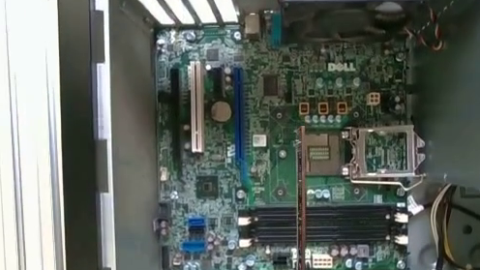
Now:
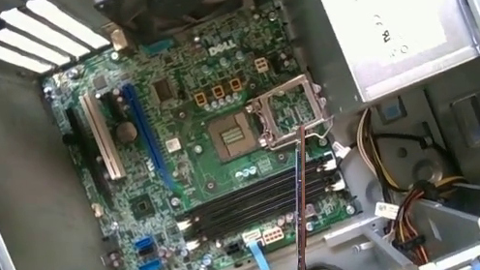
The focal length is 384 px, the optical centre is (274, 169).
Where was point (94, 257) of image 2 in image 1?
[146, 218]
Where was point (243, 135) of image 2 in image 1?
[329, 156]
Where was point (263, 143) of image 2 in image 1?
[345, 172]
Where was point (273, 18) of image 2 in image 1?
[399, 59]
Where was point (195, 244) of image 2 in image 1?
[248, 243]
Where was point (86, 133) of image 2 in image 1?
[182, 97]
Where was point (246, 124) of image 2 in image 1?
[336, 148]
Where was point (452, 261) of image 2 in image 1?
out of view
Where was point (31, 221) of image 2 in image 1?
[118, 170]
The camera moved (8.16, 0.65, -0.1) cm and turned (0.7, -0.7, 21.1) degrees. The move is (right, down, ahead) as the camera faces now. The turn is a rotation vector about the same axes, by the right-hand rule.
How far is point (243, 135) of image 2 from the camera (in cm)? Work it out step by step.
In image 1: (329, 156)
Lens distortion: small
Without the rotation = (329, 156) rotated by (-0.7, 0.7, -21.1) degrees = (326, 141)
Disparity in x = 326 - 243 = 83 px
Pixels from centre = 326 - 274 = 52 px
Depth = (focal length * move right - pixels from centre * move ahead) / disparity = (384 * 8.16 - 52 * (-0.1)) / 83 = (3133.44 - (-5.2)) / 83 = 3138.64 / 83 = 37.8 cm
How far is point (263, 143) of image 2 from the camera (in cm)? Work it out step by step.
In image 1: (345, 172)
Lens distortion: small
Without the rotation = (345, 172) rotated by (-0.7, 0.7, -21.1) degrees = (347, 150)
Disparity in x = 347 - 263 = 84 px
Pixels from centre = 347 - 274 = 73 px
Depth = (focal length * move right - pixels from centre * move ahead) / disparity = (384 * 8.16 - 73 * (-0.1)) / 84 = (3133.44 - (-7.3)) / 84 = 3140.74 / 84 = 37.4 cm
